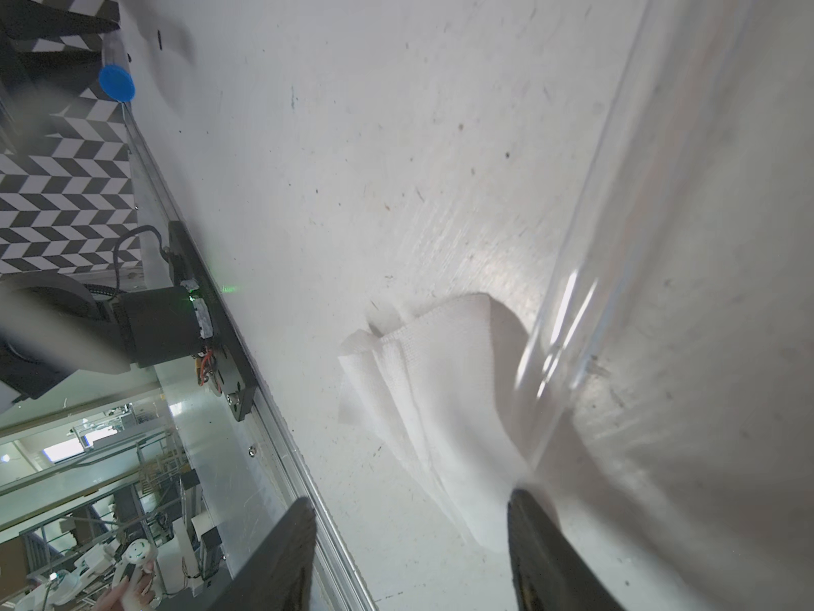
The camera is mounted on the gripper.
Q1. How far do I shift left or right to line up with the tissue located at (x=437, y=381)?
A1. 0.7 inches right.

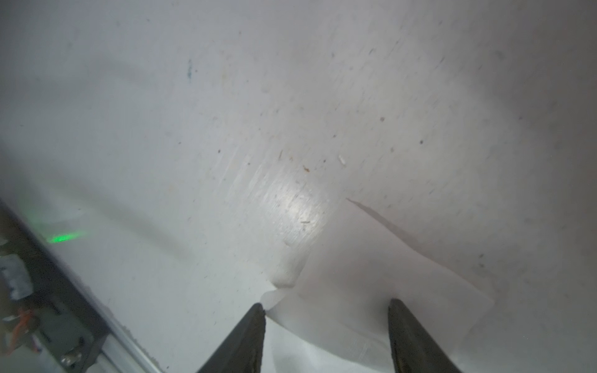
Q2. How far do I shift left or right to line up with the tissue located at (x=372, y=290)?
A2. 1.1 inches right.

